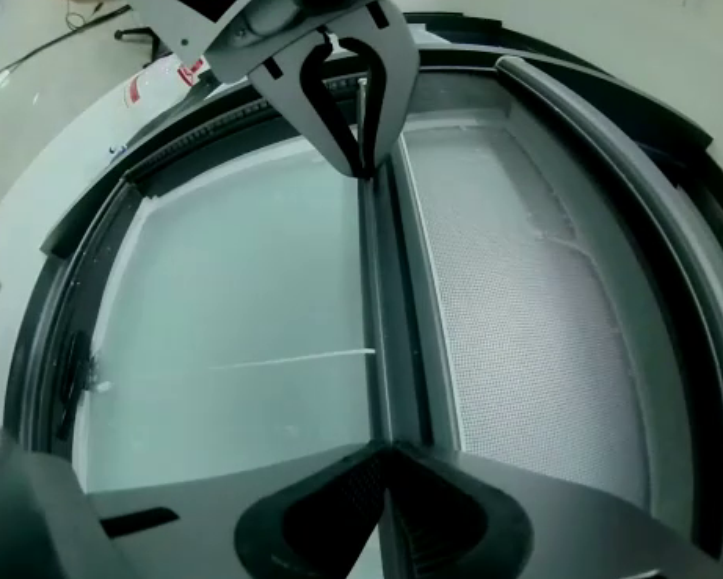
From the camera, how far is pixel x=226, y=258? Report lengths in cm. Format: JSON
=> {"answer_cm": 28.6}
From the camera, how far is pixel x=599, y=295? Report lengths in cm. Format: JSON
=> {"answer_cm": 16.7}
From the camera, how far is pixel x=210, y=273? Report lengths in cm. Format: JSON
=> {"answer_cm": 28.0}
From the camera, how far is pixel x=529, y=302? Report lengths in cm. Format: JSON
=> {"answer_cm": 18.2}
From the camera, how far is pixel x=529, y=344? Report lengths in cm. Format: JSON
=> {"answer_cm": 16.4}
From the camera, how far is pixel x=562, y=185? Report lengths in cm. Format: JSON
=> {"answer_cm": 21.7}
